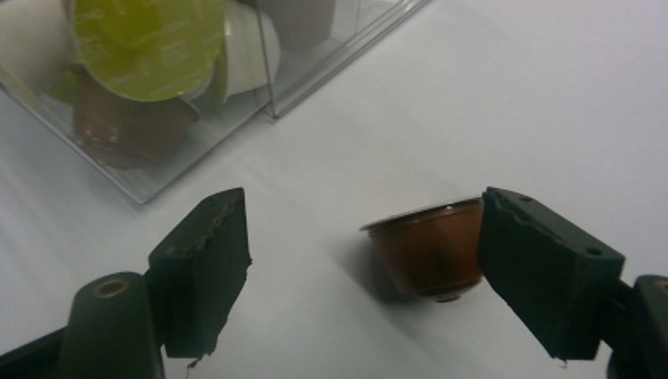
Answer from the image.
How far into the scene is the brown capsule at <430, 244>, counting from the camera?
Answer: 11.8 centimeters.
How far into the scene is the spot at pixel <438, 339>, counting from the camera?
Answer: 14.1 centimeters.
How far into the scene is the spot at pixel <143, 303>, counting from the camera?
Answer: 5.9 centimeters.
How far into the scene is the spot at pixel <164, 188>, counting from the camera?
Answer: 17.0 centimeters.
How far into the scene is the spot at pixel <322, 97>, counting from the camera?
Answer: 20.5 centimeters.
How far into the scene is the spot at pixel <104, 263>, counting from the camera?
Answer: 15.0 centimeters.
